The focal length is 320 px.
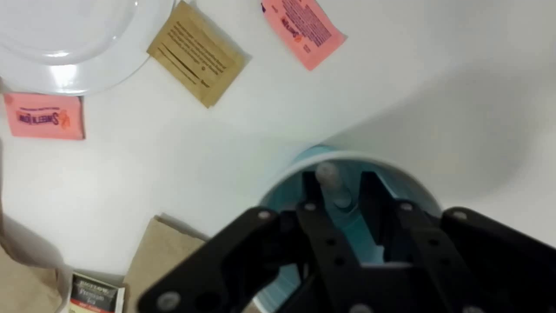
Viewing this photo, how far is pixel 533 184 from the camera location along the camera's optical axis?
25.1cm

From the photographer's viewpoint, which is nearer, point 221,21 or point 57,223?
point 221,21

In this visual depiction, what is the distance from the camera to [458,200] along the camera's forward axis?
0.836 feet

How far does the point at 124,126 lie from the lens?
0.828ft

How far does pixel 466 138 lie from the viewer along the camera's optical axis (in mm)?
245

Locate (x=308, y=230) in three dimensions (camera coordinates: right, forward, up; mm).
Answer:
(9, 104, -24)

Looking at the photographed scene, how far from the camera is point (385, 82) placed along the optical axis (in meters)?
0.238

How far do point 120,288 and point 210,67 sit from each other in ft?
0.656

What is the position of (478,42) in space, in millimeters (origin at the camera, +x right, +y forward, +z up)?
(144, 231, 83)

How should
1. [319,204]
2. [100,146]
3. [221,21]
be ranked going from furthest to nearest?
[100,146], [221,21], [319,204]

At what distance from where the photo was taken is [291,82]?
9.47 inches

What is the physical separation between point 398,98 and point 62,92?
25.8 cm

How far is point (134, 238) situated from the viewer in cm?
27.2

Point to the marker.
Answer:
(331, 179)

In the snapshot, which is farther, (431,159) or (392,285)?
(431,159)

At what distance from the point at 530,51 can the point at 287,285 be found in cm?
23.8

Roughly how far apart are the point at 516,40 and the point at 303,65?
0.504 ft

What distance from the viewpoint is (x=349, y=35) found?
0.232 m
